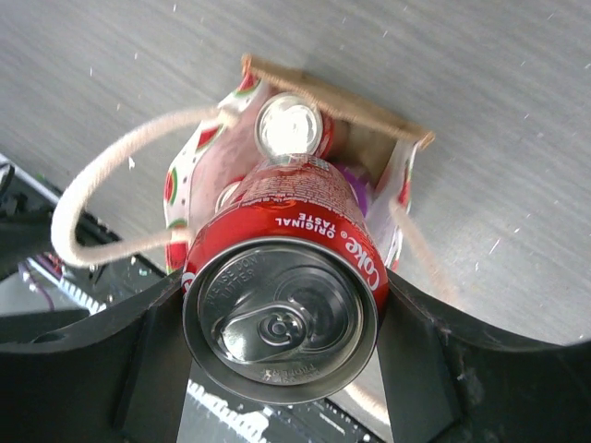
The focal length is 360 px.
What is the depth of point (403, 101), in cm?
35.7
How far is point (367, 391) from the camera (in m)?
0.432
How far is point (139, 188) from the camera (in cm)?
46.6
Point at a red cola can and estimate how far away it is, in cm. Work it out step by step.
Pixel: (286, 281)
Endpoints: (184, 325), (373, 245)
Apparent size = √((373 − 184)² + (325 − 245)²) = 205 px
Real size ≈ 6.0 cm
Distance from the camera = focal length × real size ÷ apparent size = 360 × 6.0 ÷ 205 = 10.5 cm
